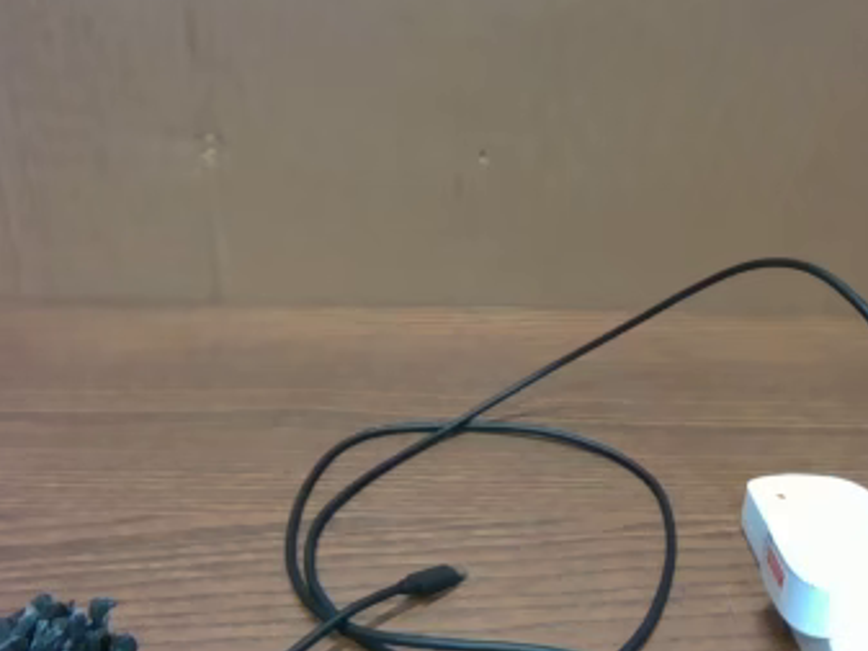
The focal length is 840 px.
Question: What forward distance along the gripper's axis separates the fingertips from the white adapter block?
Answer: 165 mm

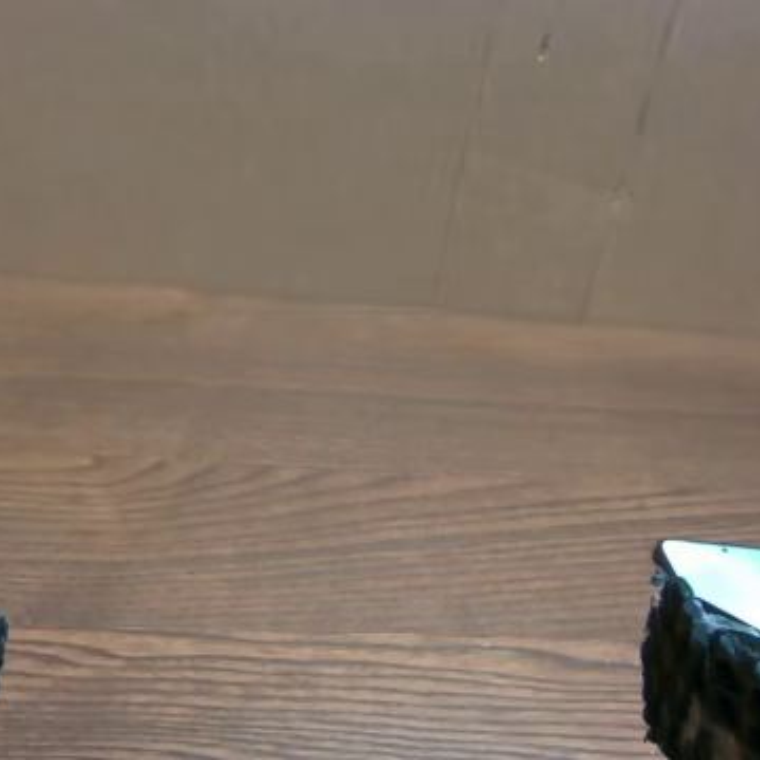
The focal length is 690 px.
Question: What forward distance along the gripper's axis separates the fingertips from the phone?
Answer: 202 mm

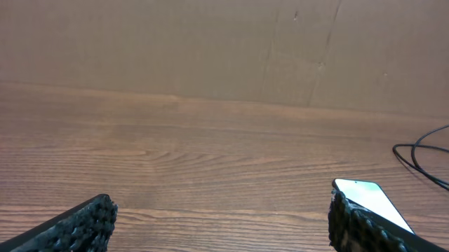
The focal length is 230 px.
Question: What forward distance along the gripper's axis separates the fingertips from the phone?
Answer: 203 mm

